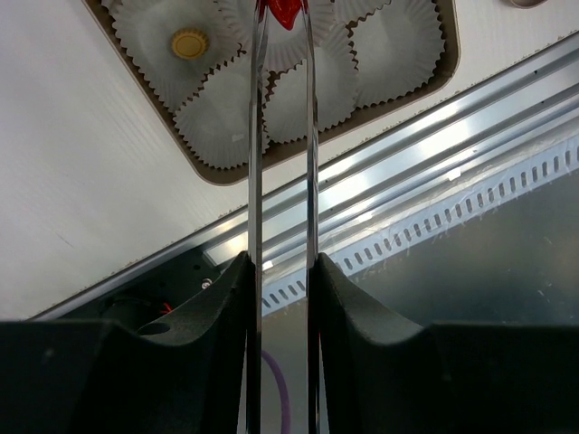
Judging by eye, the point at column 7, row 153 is 26.7 centimetres from the camera.
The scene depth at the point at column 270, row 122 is 25.1 centimetres.
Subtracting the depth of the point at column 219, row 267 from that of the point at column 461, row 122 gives -4.8 centimetres.
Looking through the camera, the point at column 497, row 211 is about 35.8 centimetres away.
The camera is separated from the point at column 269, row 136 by 25.6 centimetres.
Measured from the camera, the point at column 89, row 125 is 26.4 centimetres away.
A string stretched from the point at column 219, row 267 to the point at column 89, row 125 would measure 16.8 centimetres.
